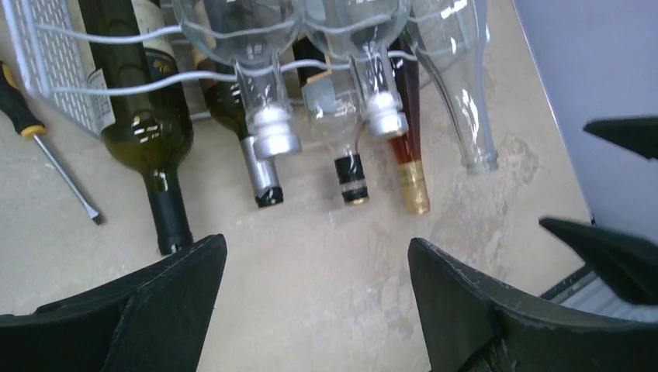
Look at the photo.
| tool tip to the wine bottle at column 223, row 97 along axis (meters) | 0.192 |
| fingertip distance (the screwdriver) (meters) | 0.316 |
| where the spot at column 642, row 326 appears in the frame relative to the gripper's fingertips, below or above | below |
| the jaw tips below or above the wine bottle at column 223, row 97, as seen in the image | below |
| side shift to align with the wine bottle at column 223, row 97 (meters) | 0.097 to the left |
